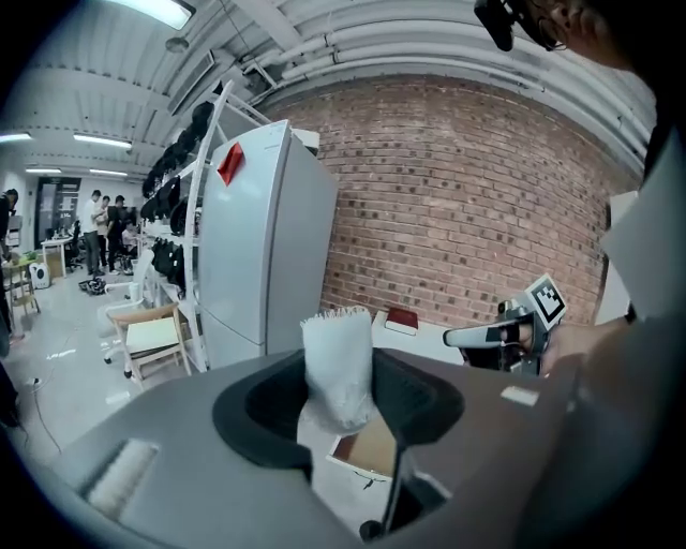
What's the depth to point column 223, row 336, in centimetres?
about 67.5 centimetres
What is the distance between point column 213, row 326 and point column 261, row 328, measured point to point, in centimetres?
about 37.6 centimetres
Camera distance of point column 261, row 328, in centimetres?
about 57.6 centimetres
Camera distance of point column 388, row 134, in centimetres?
about 84.9 centimetres
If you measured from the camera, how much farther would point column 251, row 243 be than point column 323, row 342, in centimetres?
about 43.0 centimetres
